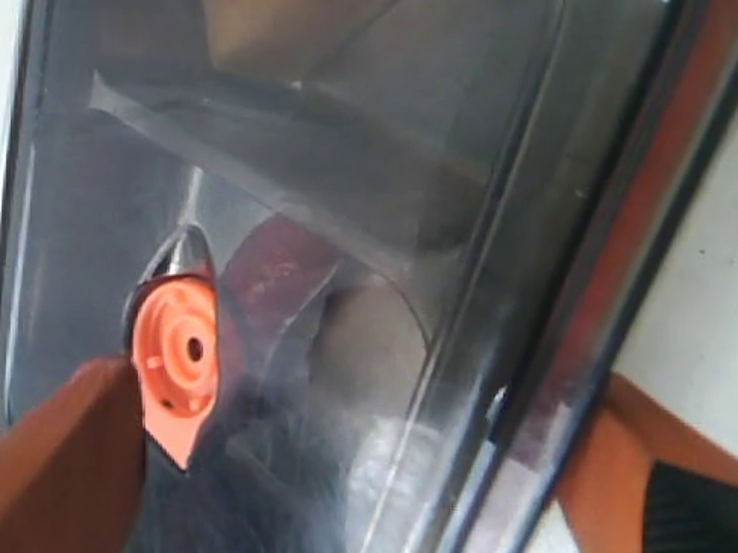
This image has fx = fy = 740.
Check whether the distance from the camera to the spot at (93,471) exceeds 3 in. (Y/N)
Y

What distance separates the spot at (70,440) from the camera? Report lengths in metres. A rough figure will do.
0.09 m

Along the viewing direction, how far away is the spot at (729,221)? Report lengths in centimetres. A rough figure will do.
16 cm

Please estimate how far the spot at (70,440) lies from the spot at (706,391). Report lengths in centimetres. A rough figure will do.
14 cm

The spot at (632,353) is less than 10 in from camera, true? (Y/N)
Y

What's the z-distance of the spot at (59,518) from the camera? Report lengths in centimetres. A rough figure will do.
9 cm

